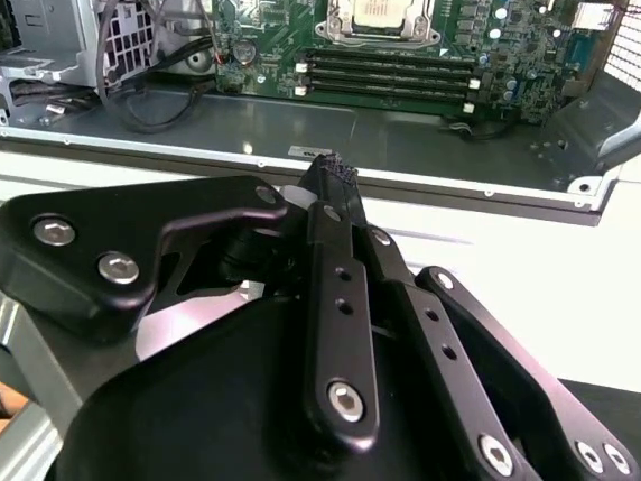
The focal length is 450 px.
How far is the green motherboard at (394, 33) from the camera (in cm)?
35.0
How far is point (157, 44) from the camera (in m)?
0.421
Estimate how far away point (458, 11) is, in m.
0.346
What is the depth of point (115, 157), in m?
0.298
